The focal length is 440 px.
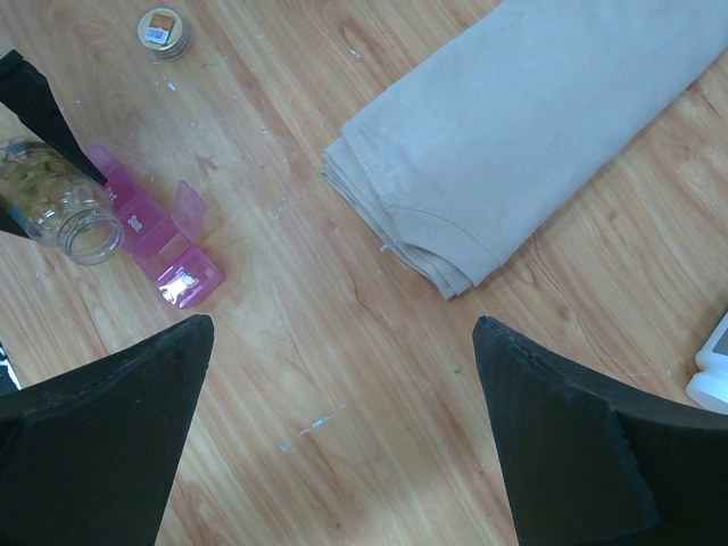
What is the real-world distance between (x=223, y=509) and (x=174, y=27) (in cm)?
37.0

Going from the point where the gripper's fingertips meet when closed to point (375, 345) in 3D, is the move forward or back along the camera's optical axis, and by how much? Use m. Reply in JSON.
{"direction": "forward", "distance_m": 0.174}

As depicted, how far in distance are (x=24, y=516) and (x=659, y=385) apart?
0.36m

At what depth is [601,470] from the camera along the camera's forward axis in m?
0.07

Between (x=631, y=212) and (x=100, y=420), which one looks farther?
(x=631, y=212)

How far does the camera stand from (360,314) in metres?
0.33

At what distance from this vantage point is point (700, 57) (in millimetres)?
328

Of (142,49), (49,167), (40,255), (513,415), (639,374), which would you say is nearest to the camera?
(513,415)

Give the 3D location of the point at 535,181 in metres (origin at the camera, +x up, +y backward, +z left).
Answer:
(0.062, -0.307, -0.121)

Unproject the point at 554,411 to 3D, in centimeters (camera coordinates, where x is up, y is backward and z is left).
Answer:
(-2.9, -9.0, -3.9)

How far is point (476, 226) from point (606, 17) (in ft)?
0.64

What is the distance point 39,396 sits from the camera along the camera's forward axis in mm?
82

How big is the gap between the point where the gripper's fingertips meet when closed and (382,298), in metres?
0.18

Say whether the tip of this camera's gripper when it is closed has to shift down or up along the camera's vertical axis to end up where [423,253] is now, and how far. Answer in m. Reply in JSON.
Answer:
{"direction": "up", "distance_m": 0.031}

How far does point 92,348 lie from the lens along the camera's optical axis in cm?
32.9

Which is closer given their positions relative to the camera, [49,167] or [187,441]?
[49,167]

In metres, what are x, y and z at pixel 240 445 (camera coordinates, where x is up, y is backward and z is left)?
(-0.126, -0.316, 0.086)

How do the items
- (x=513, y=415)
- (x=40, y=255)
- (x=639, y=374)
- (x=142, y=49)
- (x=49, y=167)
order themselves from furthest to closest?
(x=142, y=49) → (x=40, y=255) → (x=639, y=374) → (x=49, y=167) → (x=513, y=415)

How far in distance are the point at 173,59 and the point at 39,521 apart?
0.38 metres

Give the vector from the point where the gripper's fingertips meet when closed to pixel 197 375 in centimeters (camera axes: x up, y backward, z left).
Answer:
(-1.4, 0.9, 4.5)

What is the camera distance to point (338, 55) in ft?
1.17

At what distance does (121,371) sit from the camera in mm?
96

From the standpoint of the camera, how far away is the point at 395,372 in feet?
1.05

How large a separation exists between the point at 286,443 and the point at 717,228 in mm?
355

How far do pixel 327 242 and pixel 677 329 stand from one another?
263 millimetres

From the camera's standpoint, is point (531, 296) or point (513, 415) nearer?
point (513, 415)

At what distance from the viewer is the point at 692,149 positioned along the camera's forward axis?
0.34 metres
